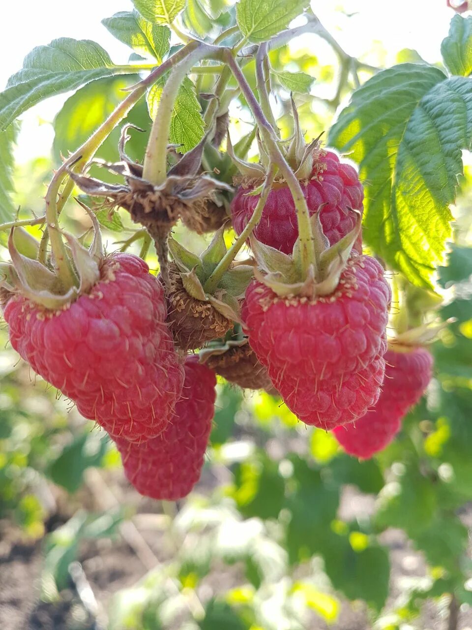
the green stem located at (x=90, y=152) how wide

0.2 centimetres

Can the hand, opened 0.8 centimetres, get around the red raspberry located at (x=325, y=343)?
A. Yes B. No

B

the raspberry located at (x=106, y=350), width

1.8 centimetres

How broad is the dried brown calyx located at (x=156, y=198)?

2.0 centimetres

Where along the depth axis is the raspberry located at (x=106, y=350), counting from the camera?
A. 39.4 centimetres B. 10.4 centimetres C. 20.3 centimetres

B

